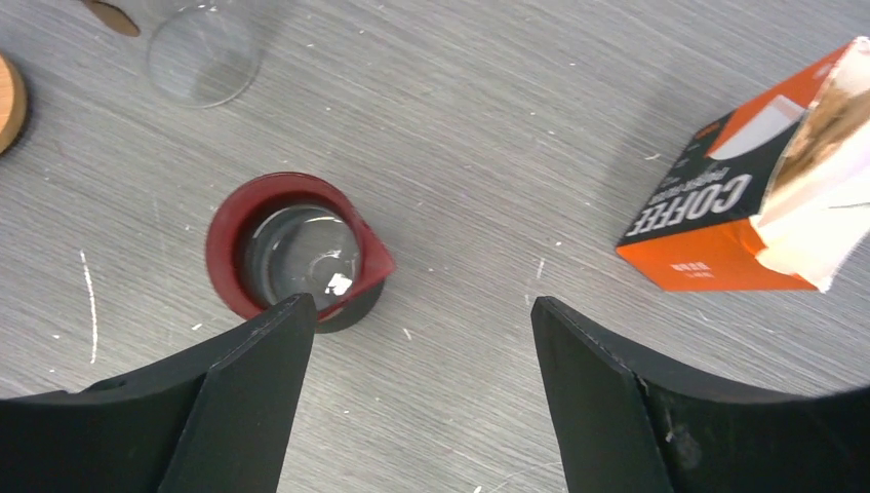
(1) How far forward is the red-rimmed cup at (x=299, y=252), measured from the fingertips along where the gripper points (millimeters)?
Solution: 129 mm
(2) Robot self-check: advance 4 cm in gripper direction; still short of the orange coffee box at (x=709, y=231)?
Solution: yes
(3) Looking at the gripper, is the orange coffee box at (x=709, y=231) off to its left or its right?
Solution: right
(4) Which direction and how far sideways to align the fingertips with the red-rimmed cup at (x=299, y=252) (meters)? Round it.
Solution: 0.09 m to the left
